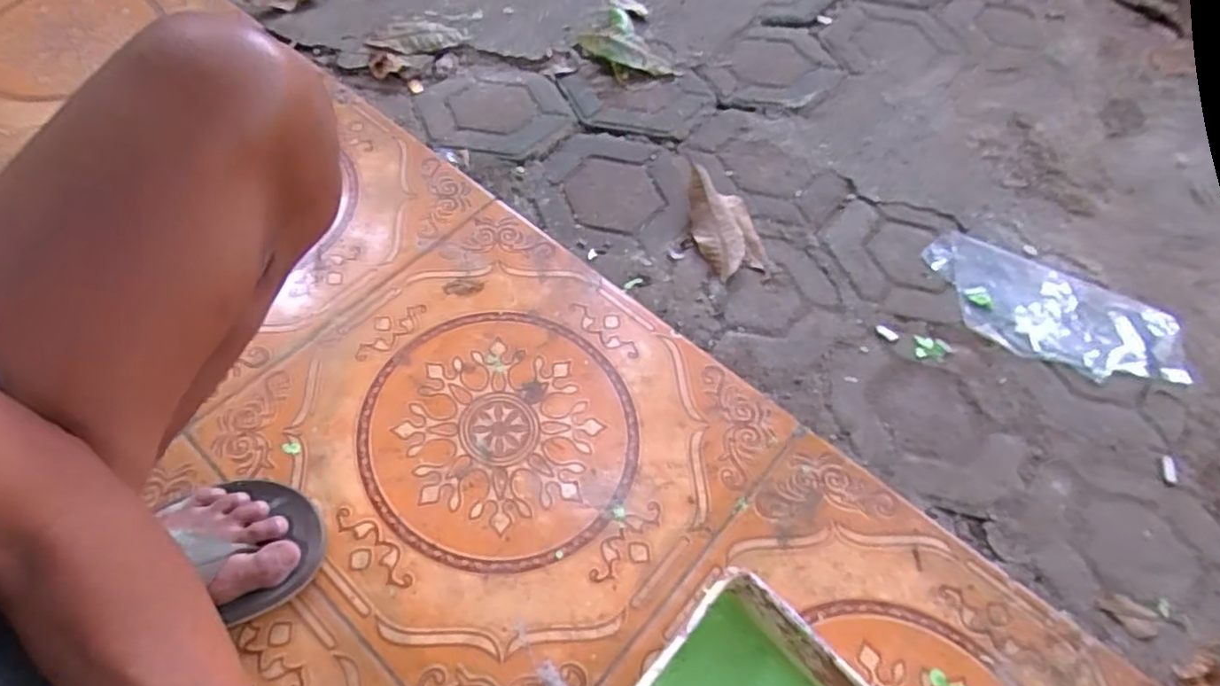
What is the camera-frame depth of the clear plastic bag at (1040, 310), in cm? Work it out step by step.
Edge pixels: (927, 265), (1189, 372)
Real size parallel to the image plane ≈ 30.6 cm
Size in pixels = √((1189 - 927)² + (372 - 265)²) = 283 px
Focal length ≈ 640 px
Depth = focal length × real size / size in pixels = 640 × 30.6 / 283 = 69.2 cm
